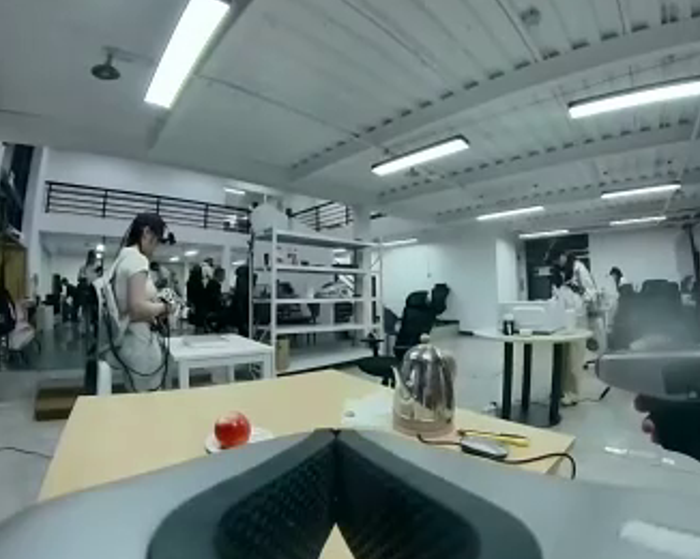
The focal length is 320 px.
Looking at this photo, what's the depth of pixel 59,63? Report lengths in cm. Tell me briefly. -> Looking through the camera, pixel 59,63 is about 164 cm away.
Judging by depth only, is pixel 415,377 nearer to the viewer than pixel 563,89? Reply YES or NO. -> YES
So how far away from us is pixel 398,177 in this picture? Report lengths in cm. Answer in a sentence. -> From the look of it, pixel 398,177 is 485 cm from the camera.
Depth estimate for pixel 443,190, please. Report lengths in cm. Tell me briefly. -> From the lens, pixel 443,190 is about 482 cm away.
